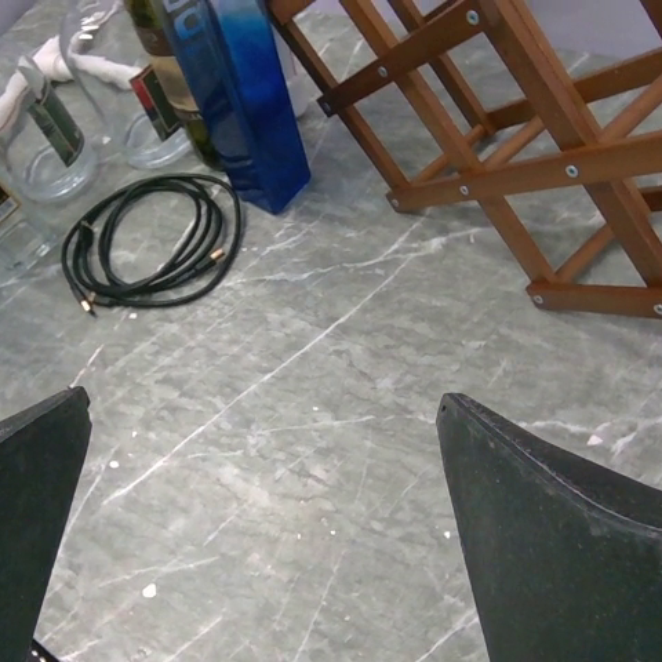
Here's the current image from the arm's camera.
How far is the blue box at (218,31) in front of your fingers, counting only the gripper's forward direction?
The gripper's remaining advance to be level with the blue box at (218,31) is 15.1 inches.
Side offset from my fingertips to the blue box at (218,31)?
Measured left/right from the fingertips, the blue box at (218,31) sits 1.8 inches to the left.
